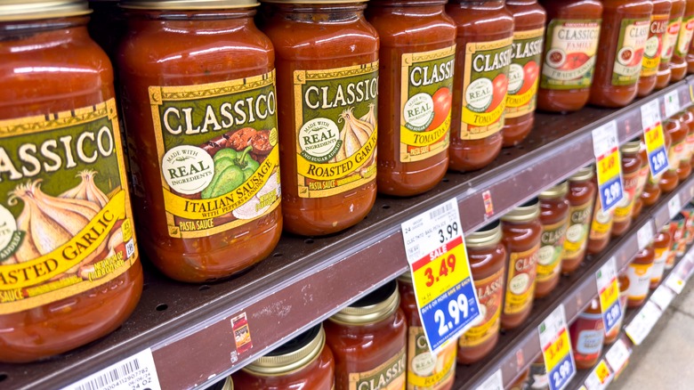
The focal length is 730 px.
am i right that the jar label at pixel column 336, row 129 is further from camera than the glass jar at pixel column 487, row 292
A: Yes B: No
Answer:
B: No
How far does the camera sit from the spot at pixel column 352, row 282?
A: 544 millimeters B: 1060 millimeters
Answer:
A: 544 millimeters
Need depth of the price tag at pixel column 441, row 273 from the camera.
A: 327 millimeters B: 620 millimeters
Answer:
B: 620 millimeters
Who is nearer to the camera, the spot at pixel column 525, row 236 or the gold metal lid at pixel column 291, row 354?
A: the spot at pixel column 525, row 236 B: the gold metal lid at pixel column 291, row 354
Answer:
B: the gold metal lid at pixel column 291, row 354
